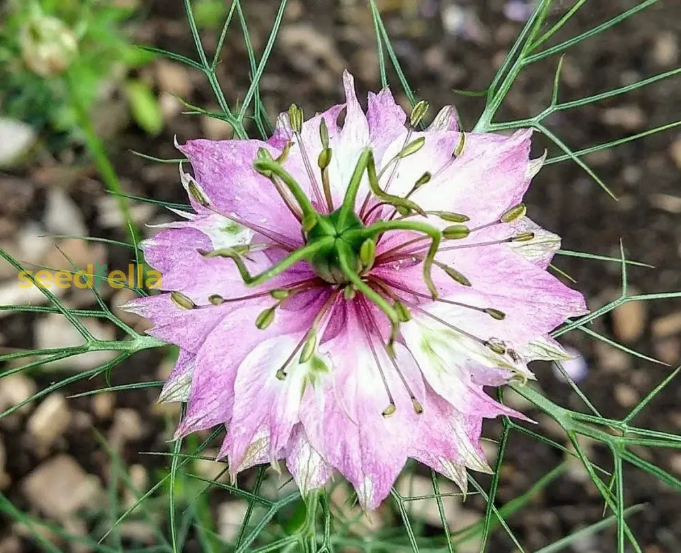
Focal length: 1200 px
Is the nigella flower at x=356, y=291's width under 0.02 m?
no
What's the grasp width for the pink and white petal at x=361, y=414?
0.011 m
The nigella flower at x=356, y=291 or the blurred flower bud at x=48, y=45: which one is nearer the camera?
the nigella flower
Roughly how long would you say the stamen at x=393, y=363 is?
0.012 m
